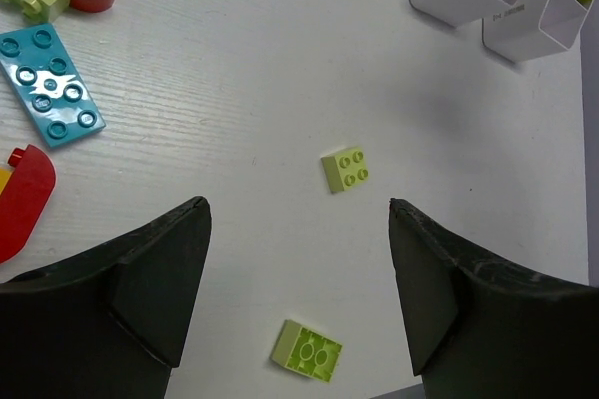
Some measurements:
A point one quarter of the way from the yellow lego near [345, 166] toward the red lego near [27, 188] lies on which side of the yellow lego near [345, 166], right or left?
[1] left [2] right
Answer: 1
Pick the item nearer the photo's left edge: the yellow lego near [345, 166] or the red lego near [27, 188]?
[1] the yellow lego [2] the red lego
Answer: 2
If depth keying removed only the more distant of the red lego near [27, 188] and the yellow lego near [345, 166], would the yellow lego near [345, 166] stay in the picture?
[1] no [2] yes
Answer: 1
